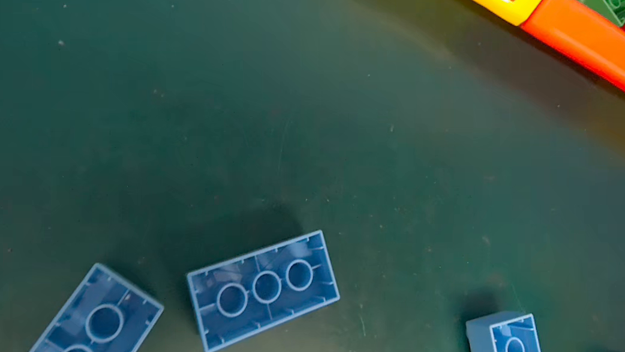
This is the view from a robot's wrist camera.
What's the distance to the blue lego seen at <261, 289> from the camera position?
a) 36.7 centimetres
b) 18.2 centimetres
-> b
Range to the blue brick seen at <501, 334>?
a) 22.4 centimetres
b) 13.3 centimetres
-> a
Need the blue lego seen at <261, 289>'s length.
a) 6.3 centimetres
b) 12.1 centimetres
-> a
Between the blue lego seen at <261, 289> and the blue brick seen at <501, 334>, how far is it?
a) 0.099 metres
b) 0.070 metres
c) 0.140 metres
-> c
